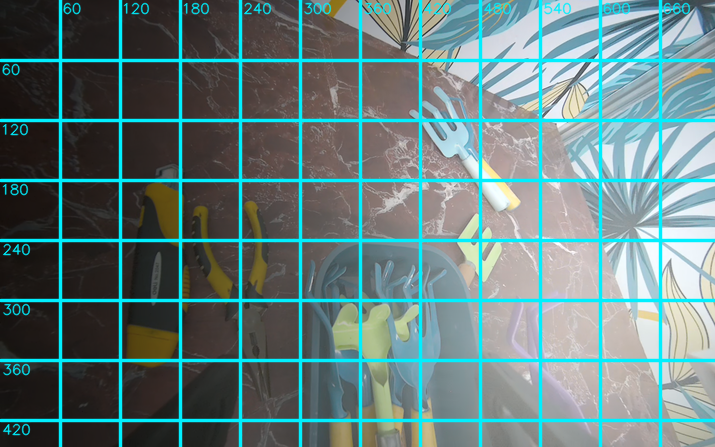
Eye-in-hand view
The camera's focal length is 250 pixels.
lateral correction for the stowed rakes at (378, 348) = Right.
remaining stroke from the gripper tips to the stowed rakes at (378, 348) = 7.9 cm.
